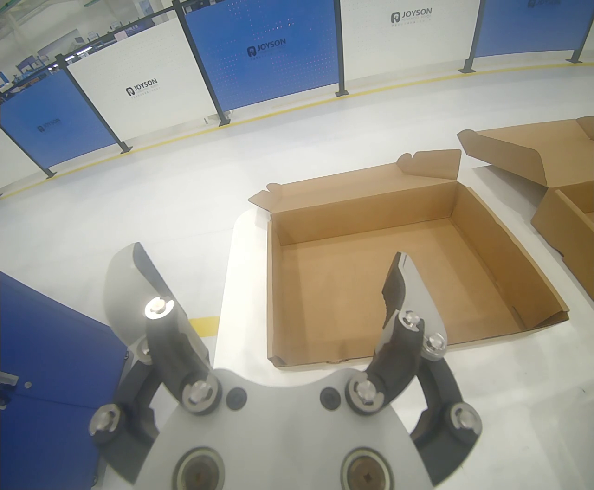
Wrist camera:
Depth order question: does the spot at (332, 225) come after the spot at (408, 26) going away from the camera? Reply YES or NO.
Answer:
NO.
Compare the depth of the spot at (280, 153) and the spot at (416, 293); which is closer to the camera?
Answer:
The spot at (416, 293).
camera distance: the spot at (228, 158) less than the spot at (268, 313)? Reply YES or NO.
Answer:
NO.
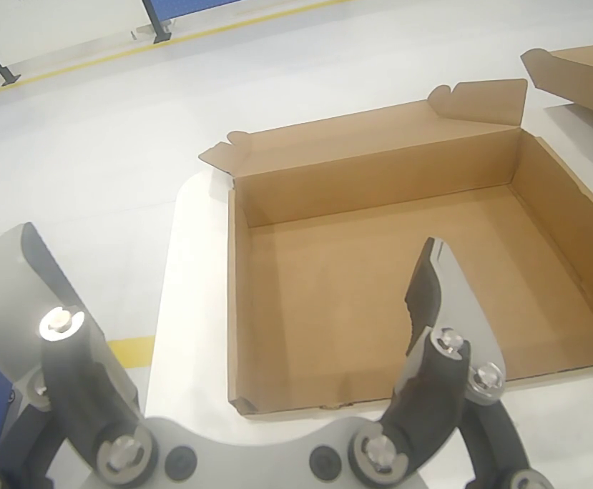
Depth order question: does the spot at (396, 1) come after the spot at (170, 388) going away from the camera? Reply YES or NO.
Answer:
YES.
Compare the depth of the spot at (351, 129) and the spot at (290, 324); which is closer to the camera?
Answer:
The spot at (290, 324).
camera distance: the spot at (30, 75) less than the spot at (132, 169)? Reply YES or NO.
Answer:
NO.
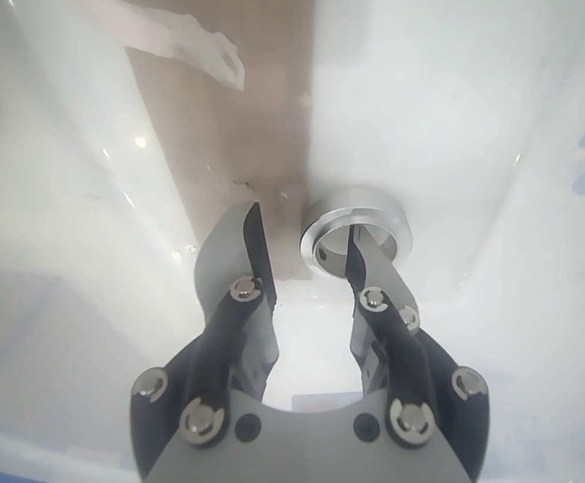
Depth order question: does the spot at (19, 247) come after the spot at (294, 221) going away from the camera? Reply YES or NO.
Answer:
YES.
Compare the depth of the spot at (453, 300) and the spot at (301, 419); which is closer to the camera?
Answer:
The spot at (301, 419).
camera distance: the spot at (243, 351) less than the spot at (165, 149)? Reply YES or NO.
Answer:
YES.
